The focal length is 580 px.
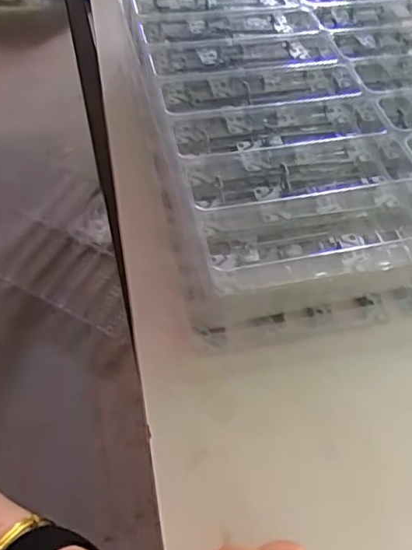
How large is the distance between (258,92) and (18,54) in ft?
5.844

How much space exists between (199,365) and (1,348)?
96.1 cm

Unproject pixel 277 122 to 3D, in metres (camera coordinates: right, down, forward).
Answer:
(0.060, -0.128, 0.473)

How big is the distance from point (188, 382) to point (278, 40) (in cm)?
33.9

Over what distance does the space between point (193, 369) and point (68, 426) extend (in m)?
0.875

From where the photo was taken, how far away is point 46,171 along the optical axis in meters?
1.598

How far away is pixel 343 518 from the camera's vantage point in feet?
1.151

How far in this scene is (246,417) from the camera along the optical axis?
378mm

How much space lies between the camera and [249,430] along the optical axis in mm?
373

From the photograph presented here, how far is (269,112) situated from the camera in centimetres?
46.5

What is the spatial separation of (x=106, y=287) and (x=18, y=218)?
309 mm

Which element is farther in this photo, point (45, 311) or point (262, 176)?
point (45, 311)

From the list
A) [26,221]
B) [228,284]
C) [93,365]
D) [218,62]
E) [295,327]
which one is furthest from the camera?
[26,221]

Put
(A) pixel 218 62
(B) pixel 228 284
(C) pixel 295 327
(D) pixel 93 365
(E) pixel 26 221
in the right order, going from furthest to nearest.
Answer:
(E) pixel 26 221, (D) pixel 93 365, (A) pixel 218 62, (C) pixel 295 327, (B) pixel 228 284

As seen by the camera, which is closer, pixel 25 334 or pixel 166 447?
pixel 166 447

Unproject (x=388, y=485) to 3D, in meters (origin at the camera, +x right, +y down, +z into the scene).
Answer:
(0.112, 0.128, 0.355)

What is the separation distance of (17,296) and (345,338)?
1.034 meters

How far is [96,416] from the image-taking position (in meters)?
1.221

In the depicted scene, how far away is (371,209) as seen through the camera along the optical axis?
41.2 cm

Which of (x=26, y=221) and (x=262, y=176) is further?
(x=26, y=221)

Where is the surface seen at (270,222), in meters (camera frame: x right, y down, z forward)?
(0.046, -0.038, 0.407)

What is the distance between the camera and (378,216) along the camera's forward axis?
0.416 meters

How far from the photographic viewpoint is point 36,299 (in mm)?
1311
